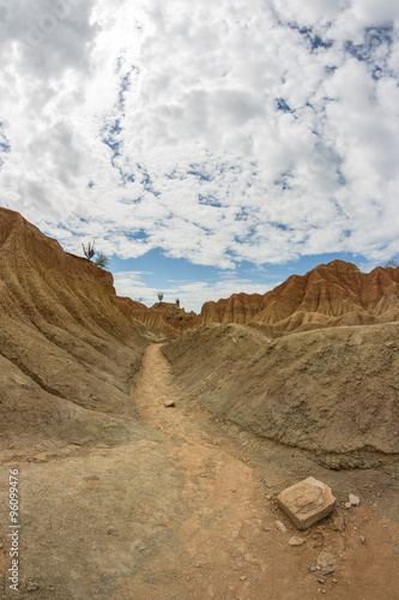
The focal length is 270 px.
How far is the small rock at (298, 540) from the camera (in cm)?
466.4
